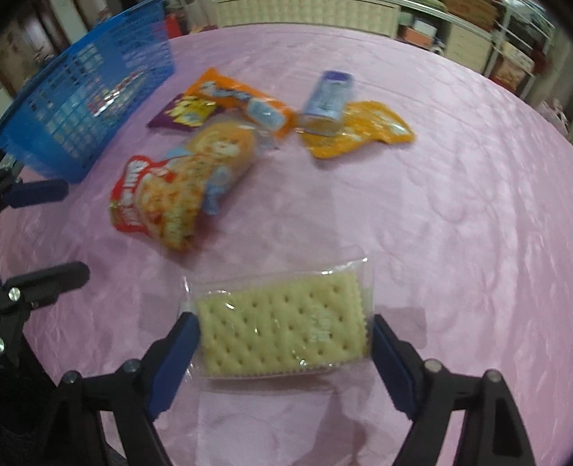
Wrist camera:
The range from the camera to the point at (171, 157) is 15 cm.
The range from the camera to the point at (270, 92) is 20 cm.
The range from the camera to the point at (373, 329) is 10 cm.
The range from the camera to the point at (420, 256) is 13 cm.
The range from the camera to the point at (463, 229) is 14 cm.
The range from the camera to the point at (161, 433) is 9 cm.
